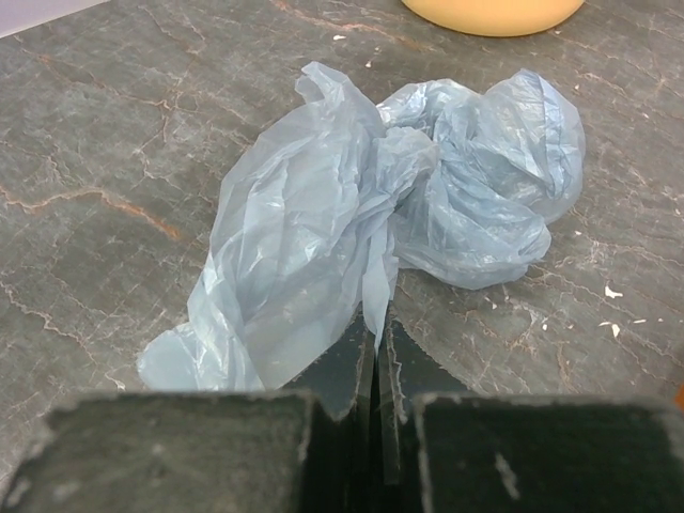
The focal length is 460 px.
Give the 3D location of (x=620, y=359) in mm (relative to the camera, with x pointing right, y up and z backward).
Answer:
(159, -59, -249)

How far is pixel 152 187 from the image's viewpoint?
13.03 inches

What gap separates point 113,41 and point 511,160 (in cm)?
37.7

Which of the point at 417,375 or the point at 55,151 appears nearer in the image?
the point at 417,375

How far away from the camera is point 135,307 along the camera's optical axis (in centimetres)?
28.1

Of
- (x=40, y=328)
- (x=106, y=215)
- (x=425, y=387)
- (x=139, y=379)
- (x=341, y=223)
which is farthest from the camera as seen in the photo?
(x=106, y=215)

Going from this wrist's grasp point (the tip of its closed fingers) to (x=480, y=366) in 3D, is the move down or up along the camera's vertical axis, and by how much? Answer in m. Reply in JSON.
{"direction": "down", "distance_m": 0.044}

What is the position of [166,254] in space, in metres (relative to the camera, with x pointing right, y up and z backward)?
(-0.109, 0.001, -0.300)

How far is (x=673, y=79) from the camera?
376 millimetres

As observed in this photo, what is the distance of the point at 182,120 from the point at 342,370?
0.329 metres

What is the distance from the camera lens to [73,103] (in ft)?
1.250

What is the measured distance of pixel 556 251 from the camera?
0.288 meters

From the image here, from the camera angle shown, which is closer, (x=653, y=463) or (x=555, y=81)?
(x=653, y=463)

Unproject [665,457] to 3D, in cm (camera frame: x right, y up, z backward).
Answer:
(2.1, -1.3, -2.8)

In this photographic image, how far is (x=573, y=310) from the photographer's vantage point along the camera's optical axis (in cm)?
26.6

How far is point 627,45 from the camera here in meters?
0.403

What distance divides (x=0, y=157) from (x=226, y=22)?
216 mm

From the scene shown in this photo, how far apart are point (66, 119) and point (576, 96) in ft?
1.332

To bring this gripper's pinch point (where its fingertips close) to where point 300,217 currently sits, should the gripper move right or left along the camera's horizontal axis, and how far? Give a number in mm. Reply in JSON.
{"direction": "left", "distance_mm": 24}

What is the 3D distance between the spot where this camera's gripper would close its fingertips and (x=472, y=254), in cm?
9.3

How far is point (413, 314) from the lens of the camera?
27.0 cm

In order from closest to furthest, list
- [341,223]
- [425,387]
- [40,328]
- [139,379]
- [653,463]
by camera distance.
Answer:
[653,463] → [425,387] → [341,223] → [139,379] → [40,328]

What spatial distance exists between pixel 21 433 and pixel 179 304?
0.096 meters

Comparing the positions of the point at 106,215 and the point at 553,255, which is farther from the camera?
the point at 106,215

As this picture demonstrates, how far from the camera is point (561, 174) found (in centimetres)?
21.9

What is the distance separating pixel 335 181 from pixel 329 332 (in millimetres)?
47

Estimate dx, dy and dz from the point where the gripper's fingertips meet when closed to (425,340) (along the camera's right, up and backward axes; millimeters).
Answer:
(37, -31, -112)
